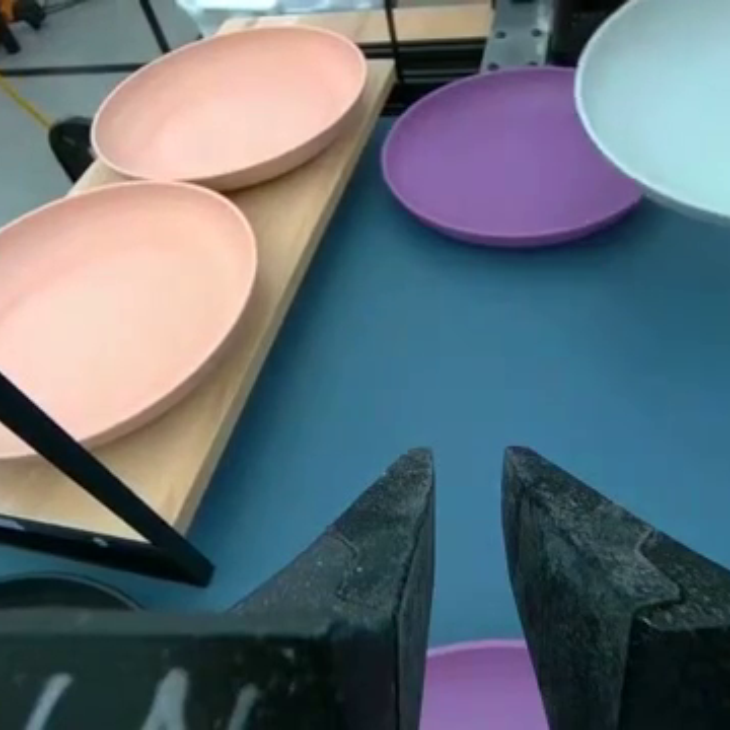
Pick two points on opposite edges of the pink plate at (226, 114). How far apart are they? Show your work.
Physical size ≈ 19.3 cm
Opposite edges: (98, 155), (366, 66)
Apparent size = √((366 − 98)² + (155 − 66)²) = 282 px
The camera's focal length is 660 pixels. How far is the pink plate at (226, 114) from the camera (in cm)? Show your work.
Depth = focal length × physical size ÷ apparent size = 660 × 19.3 ÷ 282 = 45.2 cm
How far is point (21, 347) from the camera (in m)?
0.365
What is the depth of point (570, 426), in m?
0.339
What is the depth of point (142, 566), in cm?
31.7
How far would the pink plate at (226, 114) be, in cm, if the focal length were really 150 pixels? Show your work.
Depth = focal length × physical size ÷ apparent size = 150 × 19.3 ÷ 282 = 10.3 cm
